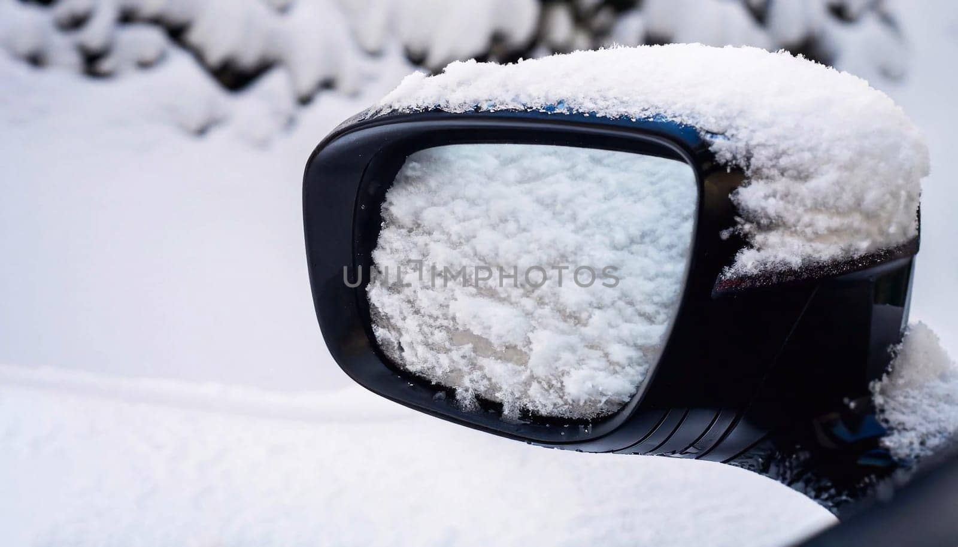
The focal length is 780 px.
Say the depth of the mirror glass.
1) 809 mm
2) 400 mm
Answer:
2)
Do you know how wide the mirror glass is?
1) 70 mm
2) 108 mm
3) 164 mm
Answer:
3)
Between the snow cap on mirror at (745, 121) and the snow-covered car mirror at (652, 228), which is at greater depth?
1) the snow-covered car mirror
2) the snow cap on mirror
Answer:
1)
Estimate the distance from the camera to the black mirror housing.
1) 148 mm
2) 293 mm
Answer:
2)
Which one's longer overall, the snow cap on mirror at (745, 121) or the black mirror housing?
1) the black mirror housing
2) the snow cap on mirror
Answer:
1)
